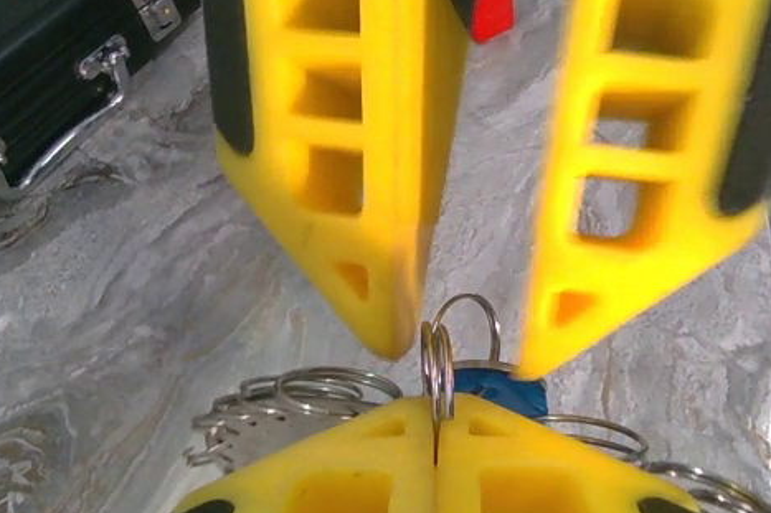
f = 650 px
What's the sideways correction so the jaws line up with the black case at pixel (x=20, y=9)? left: 233 millimeters
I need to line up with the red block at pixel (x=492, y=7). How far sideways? right: 38 millimeters
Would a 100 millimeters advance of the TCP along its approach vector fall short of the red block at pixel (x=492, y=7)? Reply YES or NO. YES
